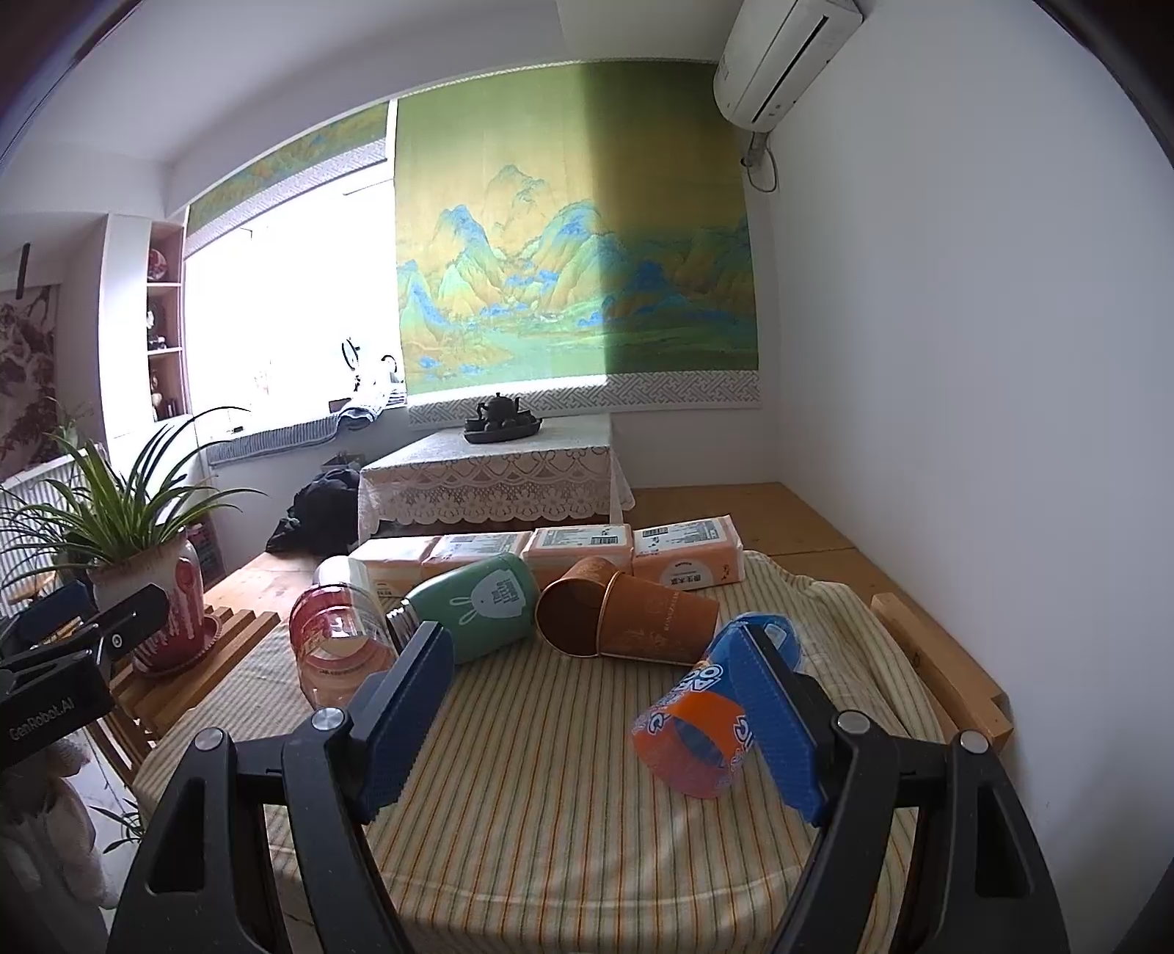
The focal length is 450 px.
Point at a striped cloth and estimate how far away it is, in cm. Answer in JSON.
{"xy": [532, 833], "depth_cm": 20.2}
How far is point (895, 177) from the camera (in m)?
0.644
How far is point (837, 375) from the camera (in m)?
1.184
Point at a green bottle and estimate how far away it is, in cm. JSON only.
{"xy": [483, 601], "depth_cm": 34.1}
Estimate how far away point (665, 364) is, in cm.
168.3
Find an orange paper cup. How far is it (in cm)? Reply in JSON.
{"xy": [650, 621], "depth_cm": 31.9}
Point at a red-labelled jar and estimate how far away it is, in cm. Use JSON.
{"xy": [340, 641], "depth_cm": 26.5}
